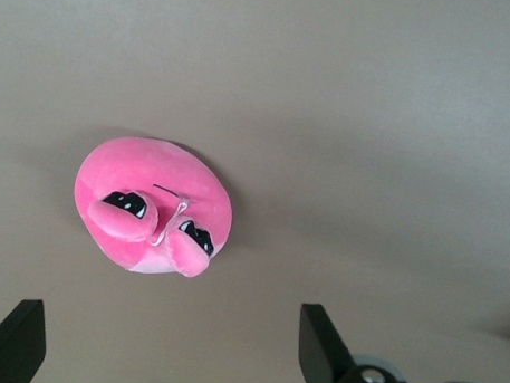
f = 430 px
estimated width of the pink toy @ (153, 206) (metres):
0.183
